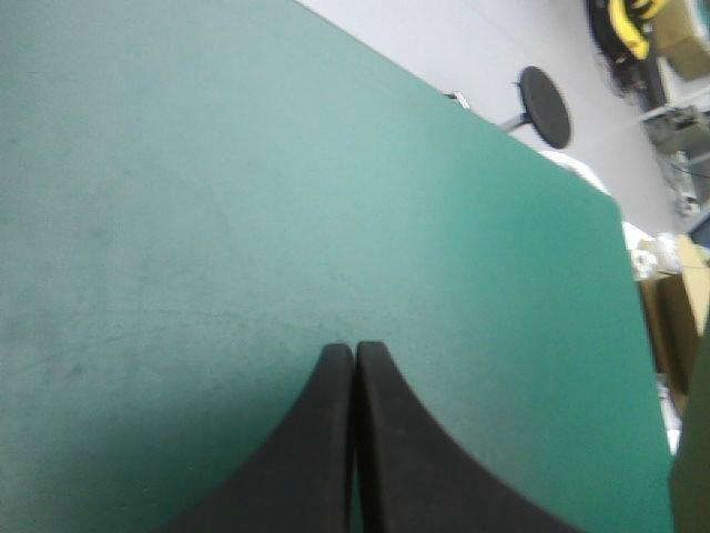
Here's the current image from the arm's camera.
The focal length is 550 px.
Query: Tell me the distance from the camera to point <353, 380>. Measure in cm. Answer in a sentence.
Result: Its depth is about 9.8 centimetres.
Query: Estimate the camera's range to point <221, 473>. Measure in cm. Answer in a sentence.
Result: It's 16.9 centimetres away.
Query: the depth at point <382, 381> in cm? Answer in a sentence.
Result: Point <382, 381> sits about 9.7 centimetres away.
Query: Check whether the distance from the camera to point <211, 510> is below 9 centimetres. (yes/no)
Result: yes
Query: whats closer to the camera point <326, 504> or point <326, 376>
Answer in a sentence.
Result: Point <326, 504> is closest.
Query: Point <435, 489> — depth in cm? Answer in a sentence.
Result: I'd estimate 6.8 centimetres.
Query: Find the real distance, not the image one, between point <382, 381> and point <353, 380>. Measure in cm. Answer in a sentence.
Result: I get 0.5 centimetres.
